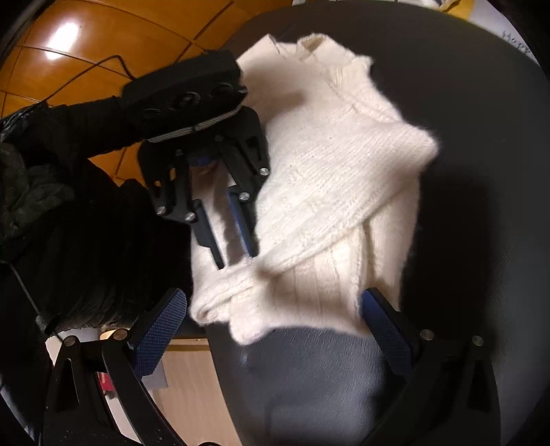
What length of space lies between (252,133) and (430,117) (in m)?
0.161

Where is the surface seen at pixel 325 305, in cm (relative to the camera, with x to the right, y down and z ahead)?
(3.7, 5.2, 13.6)

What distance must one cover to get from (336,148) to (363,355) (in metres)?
0.158

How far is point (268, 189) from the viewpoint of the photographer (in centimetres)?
18.0

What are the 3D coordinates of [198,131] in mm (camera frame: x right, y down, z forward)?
(-65, -87, 164)

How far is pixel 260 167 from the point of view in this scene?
0.180 meters

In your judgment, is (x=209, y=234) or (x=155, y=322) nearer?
(x=155, y=322)

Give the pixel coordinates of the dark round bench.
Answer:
(481, 172)

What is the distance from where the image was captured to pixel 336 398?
0.404 ft

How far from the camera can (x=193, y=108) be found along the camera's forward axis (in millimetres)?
126

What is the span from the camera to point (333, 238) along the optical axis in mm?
139

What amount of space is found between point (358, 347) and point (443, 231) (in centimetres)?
10.1

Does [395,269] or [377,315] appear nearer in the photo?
[377,315]

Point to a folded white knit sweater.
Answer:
(337, 192)

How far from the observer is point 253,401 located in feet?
0.567

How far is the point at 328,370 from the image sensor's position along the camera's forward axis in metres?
0.137

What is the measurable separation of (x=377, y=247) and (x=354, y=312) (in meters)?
0.045

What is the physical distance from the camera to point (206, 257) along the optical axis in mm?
209

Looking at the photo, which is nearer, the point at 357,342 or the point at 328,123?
the point at 357,342
